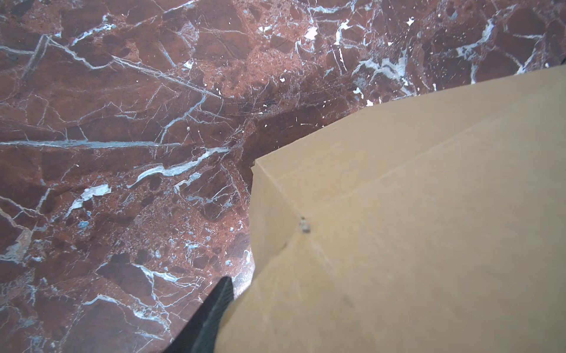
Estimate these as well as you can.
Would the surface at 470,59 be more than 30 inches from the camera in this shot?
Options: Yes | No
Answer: No
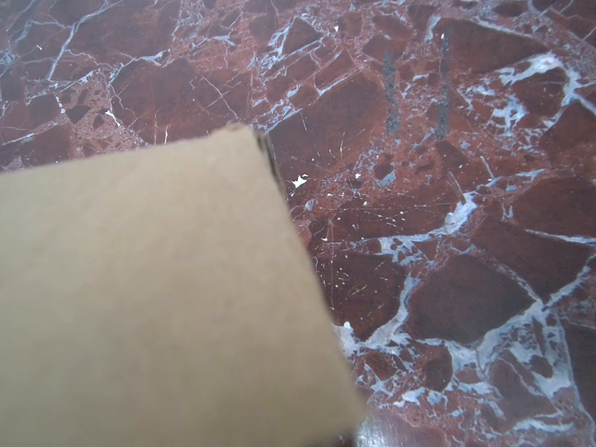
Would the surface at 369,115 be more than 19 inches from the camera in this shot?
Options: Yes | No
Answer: No
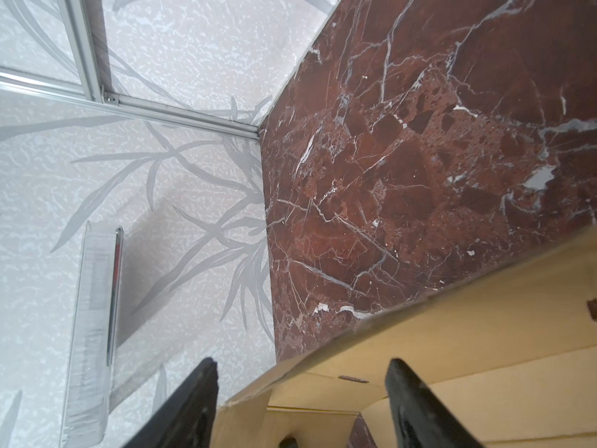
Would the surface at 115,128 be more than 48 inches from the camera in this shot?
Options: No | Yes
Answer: No
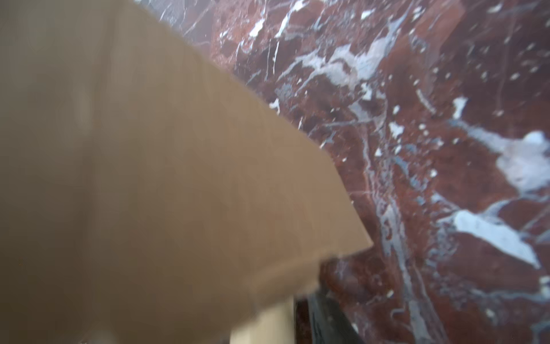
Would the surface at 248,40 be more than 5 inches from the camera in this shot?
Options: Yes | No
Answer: Yes
